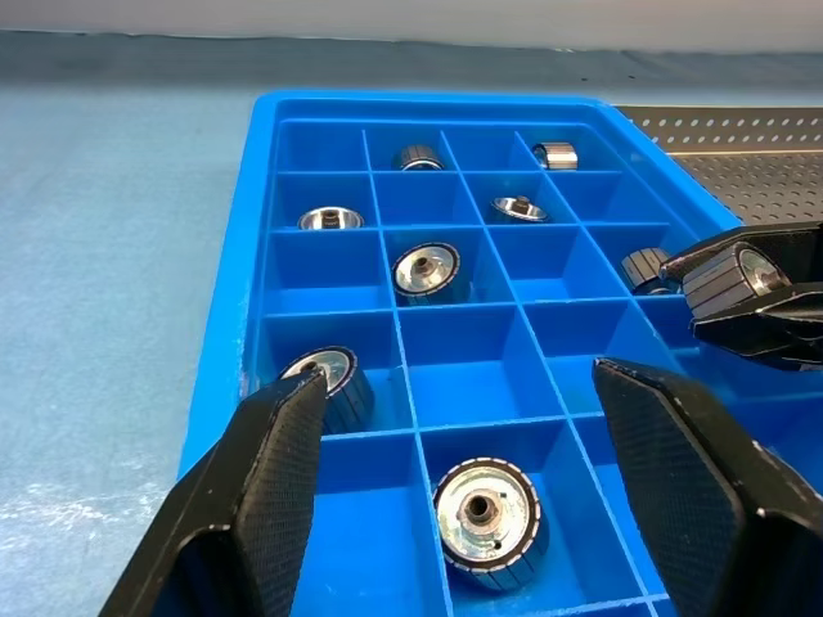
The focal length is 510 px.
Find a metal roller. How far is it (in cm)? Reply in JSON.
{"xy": [493, 523], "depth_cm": 15.6}
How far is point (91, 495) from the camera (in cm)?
19.9
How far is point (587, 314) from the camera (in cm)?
22.2
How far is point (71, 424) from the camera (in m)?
0.222
